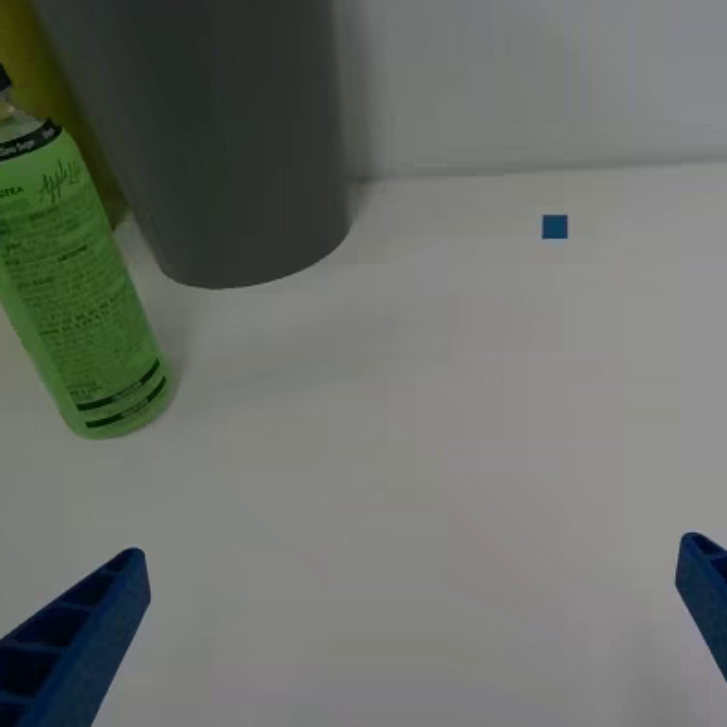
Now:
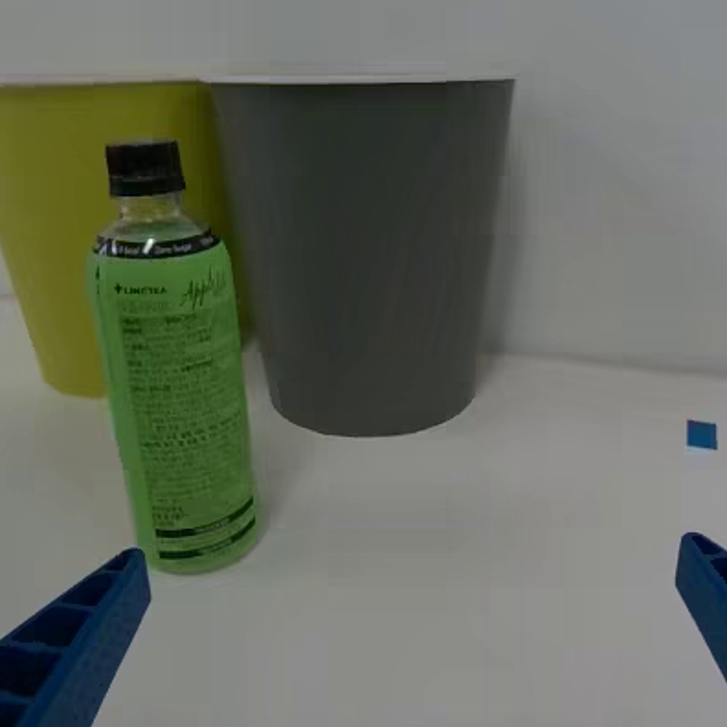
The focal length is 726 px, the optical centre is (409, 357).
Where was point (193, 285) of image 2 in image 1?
[47, 179]
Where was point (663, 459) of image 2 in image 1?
[522, 255]
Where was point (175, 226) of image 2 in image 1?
[13, 123]
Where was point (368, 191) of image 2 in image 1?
[199, 48]
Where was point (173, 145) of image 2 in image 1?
out of view
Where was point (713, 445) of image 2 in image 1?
[564, 235]
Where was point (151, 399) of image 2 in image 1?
[38, 291]
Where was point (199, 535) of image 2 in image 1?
[117, 401]
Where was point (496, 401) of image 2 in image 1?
[370, 228]
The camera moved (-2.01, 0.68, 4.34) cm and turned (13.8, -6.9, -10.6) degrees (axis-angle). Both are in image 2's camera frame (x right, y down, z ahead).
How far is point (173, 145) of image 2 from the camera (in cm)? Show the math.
In image 1: out of view, so can't triangulate
Estimated depth ≈ 30.4 cm
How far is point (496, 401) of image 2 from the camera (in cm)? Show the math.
In image 1: (370, 228)
Lens distortion: small
Corrected for the turn = (370, 228) rotated by (-13.8, 6.9, 10.6) degrees = (465, 407)
Parallax in x = 465 - 496 = -31 px
Pixels from centre = 465 - 409 = 56 px
Depth = (focal length * move right - pixels from centre * move ahead) / parallax = (726 * (-2.01) - 56 * 4.34) / (-31) = (-1459.26 - 243.04) / (-31) = -1702.3 / (-31) = 54.9 cm
